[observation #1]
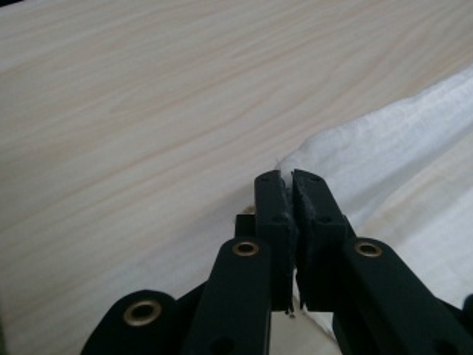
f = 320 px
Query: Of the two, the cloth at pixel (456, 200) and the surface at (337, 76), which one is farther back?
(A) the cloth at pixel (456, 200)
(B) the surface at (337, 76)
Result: (B) the surface at (337, 76)
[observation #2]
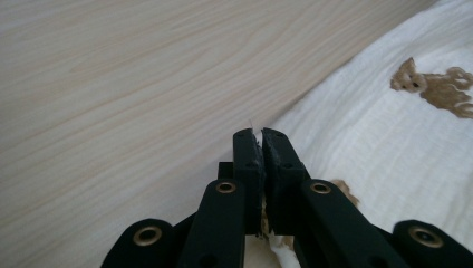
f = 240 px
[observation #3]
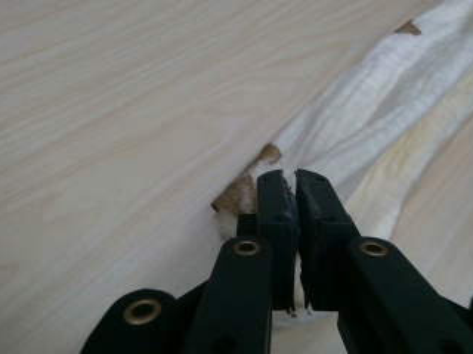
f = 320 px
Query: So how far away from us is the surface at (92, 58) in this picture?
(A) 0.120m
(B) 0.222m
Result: (B) 0.222m
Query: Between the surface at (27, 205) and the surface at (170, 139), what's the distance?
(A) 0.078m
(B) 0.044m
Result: (A) 0.078m
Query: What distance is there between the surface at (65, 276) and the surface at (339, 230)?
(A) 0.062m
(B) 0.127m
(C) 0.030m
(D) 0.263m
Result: (B) 0.127m
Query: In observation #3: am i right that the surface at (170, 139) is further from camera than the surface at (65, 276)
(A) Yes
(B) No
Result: (A) Yes
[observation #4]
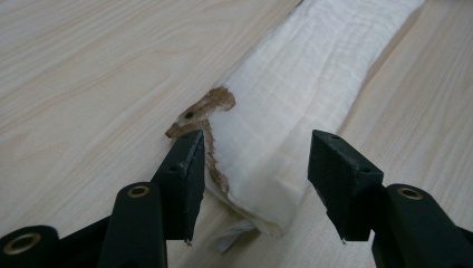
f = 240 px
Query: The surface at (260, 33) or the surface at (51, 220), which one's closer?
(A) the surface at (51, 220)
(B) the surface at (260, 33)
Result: (A) the surface at (51, 220)
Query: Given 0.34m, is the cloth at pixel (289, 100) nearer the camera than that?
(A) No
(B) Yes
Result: (B) Yes
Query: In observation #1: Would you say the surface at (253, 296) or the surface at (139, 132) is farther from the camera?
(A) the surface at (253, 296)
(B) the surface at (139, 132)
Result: (B) the surface at (139, 132)
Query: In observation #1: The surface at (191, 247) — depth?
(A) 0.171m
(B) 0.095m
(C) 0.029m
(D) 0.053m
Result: (A) 0.171m
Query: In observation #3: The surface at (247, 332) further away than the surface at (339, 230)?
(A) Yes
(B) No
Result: (B) No
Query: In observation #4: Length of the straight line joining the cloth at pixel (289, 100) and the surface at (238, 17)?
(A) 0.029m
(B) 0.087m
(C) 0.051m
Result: (B) 0.087m
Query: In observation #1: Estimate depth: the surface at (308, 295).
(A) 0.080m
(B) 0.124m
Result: (A) 0.080m
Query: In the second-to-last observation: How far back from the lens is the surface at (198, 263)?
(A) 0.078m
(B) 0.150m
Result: (B) 0.150m
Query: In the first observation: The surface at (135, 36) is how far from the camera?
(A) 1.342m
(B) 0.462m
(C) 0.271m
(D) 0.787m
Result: (C) 0.271m
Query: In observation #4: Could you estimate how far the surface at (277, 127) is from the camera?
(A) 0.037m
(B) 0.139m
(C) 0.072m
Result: (B) 0.139m
